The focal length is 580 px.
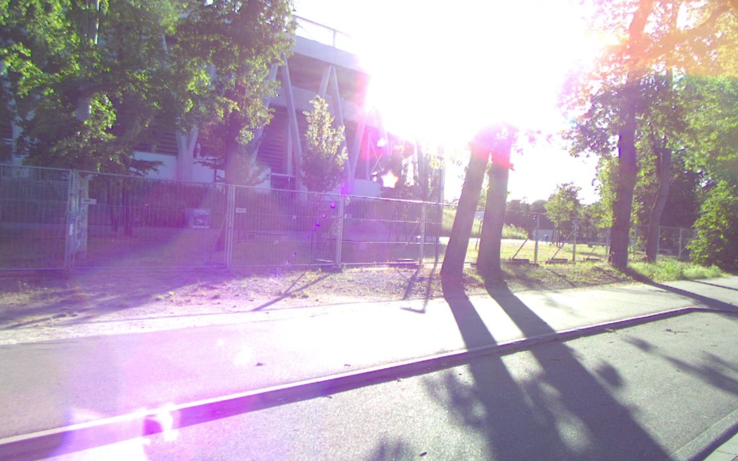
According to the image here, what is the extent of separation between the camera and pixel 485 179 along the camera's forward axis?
13834 millimetres

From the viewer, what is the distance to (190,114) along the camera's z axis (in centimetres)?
1528

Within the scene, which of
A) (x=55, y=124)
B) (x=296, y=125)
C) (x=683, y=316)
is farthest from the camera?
(x=296, y=125)

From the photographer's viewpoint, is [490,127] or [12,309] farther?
[490,127]

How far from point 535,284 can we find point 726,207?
20.6 meters

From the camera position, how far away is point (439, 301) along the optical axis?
10563 millimetres

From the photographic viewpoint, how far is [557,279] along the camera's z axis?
16.1 m

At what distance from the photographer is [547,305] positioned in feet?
36.4

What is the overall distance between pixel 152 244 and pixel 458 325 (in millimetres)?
13832

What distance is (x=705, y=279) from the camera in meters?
20.6

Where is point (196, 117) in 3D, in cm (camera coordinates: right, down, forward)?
(-497, -312, 1616)

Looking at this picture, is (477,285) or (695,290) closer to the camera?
(477,285)

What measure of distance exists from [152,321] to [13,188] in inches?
1690

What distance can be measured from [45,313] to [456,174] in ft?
30.7

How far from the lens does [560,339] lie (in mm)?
8171

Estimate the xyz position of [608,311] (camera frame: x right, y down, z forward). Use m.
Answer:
(4.23, 1.39, 10.97)

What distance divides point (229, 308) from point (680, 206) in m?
57.8

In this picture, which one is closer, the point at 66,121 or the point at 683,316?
the point at 683,316

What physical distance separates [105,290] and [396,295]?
5.21 m

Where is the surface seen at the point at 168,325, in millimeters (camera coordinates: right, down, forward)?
(-2413, 1099, 6713)

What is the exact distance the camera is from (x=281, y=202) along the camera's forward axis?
59.9 meters

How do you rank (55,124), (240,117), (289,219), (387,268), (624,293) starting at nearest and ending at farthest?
(55,124) < (624,293) < (387,268) < (240,117) < (289,219)

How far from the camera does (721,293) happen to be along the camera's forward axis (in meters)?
15.8
